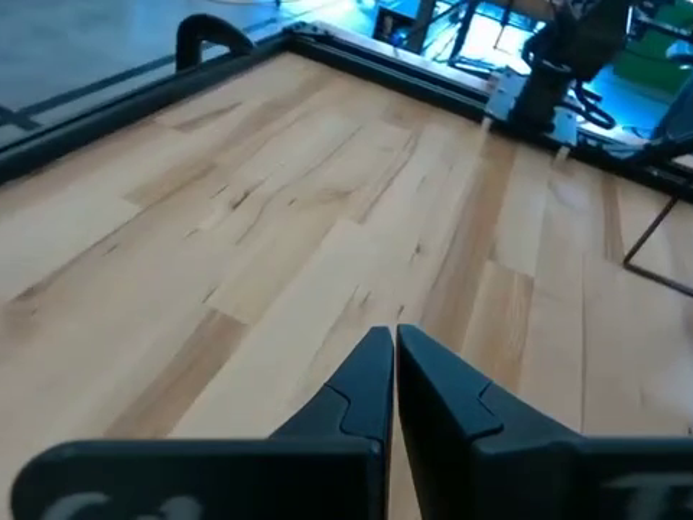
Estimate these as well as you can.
**Question:** Which one is deeper in the image, the spot at pixel (176, 243) or the spot at pixel (9, 33)?
**Answer:** The spot at pixel (9, 33), I'd say.

**Question:** Compute the depth of the spot at pixel (495, 399) in camera coordinates. [inches] Round it.
**Answer:** Around 3 in.

**Question:** I'm wondering how far the spot at pixel (139, 145) is from the spot at pixel (475, 374). [inches] Round it.
**Answer:** It's about 17 in.

**Question:** Depth of the spot at pixel (139, 145) from the viewer? [inches] Round it.
**Answer:** Approximately 17 in.

